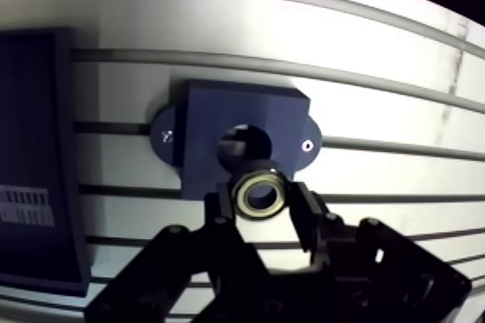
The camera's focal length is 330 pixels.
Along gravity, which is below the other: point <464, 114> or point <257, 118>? point <464, 114>
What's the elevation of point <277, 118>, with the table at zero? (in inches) 1.0 inches
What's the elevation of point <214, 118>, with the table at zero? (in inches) 1.0 inches
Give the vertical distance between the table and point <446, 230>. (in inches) 0.0 inches
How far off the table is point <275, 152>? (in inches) 1.0 inches
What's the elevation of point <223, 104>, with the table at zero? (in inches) 1.0 inches
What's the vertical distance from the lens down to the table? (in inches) 8.2 inches
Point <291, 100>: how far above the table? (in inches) 1.0 inches
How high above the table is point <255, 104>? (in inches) 1.0 inches
